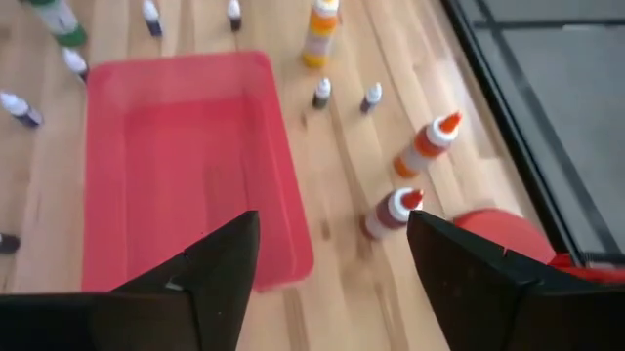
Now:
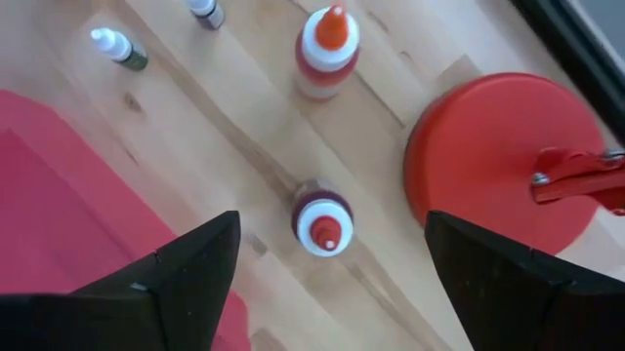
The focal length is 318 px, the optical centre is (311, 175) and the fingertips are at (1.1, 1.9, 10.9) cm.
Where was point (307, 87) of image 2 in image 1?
[408, 158]
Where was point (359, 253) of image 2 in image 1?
[385, 274]
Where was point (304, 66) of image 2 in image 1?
[421, 140]
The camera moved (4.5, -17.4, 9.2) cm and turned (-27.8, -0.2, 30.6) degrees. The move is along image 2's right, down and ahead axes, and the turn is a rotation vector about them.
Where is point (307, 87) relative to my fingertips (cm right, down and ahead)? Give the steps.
In image 1: (408, 158)
Lens distortion: small
With the camera's turn undone = (408, 158) rotated by (27.8, 0.2, -30.6) degrees = (356, -69)
Disparity in y = -69 - 87 = -156 px
Pixels from centre = -69 - 175 = -244 px
Depth = (focal length · move down - pixels from centre · move ahead) / disparity = (318 · (-17.4) - (-244) · 9.2) / (-156) = (-5533.2 - (-2244.8)) / (-156) = -3288.4 / (-156) = 21.1 cm
Right of the camera = (x - centre x) · depth / focal length = (307 - 311) · 21.1 / 318 = -0.3 cm
Down from the camera = (y - centre y) · depth / focal length = (87 - 175) · 21.1 / 318 = -5.8 cm
Offset = (right, down, depth) - fingertips = (-0.3, -5.8, 21.1) - (1.1, 1.9, 10.9) = (-1.4, -7.7, 10.2) cm
Between the fingers? no
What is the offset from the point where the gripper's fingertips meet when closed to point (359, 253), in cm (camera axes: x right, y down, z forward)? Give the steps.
In image 1: (385, 274)
Lens distortion: small
With the camera's turn undone = (385, 274) rotated by (27.8, 0.2, -30.6) degrees = (385, 71)
Disparity in y = 71 - 253 = -182 px
Pixels from centre = 71 - 175 = -104 px
Depth = (focal length · move down - pixels from centre · move ahead) / disparity = (318 · (-17.4) - (-104) · 9.2) / (-182) = (-5533.2 - (-956.8)) / (-182) = -4576.4 / (-182) = 25.1 cm
Right of the camera = (x - centre x) · depth / focal length = (359 - 311) · 25.1 / 318 = 3.8 cm
Down from the camera = (y - centre y) · depth / focal length = (253 - 175) · 25.1 / 318 = 6.2 cm
Offset = (right, down, depth) - fingertips = (3.8, 6.2, 25.1) - (1.1, 1.9, 10.9) = (2.7, 4.3, 14.2) cm
Between the fingers? no
